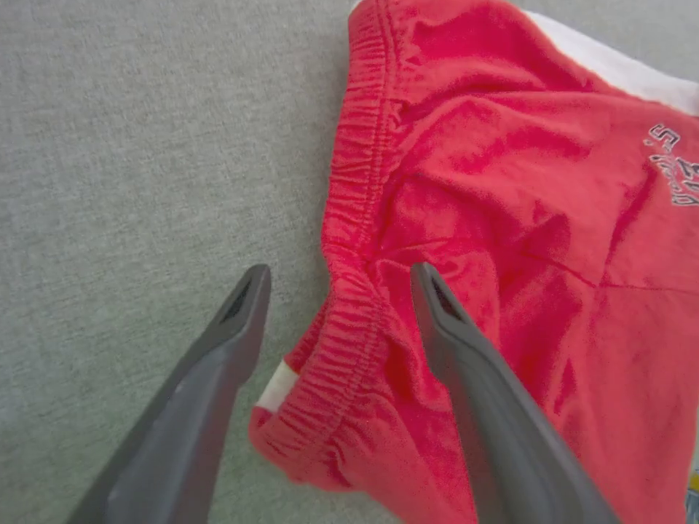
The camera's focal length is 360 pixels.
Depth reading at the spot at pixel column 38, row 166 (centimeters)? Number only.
10.7

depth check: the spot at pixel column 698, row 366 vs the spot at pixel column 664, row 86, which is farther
spot at pixel column 664, row 86

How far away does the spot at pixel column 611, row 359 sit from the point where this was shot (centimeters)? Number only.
14.8

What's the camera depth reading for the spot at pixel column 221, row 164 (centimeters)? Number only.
12.9

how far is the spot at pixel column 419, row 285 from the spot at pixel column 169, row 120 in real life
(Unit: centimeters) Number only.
10.8

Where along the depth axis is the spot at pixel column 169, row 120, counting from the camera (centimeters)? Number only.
12.6

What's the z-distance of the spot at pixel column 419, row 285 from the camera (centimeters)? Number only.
9.8

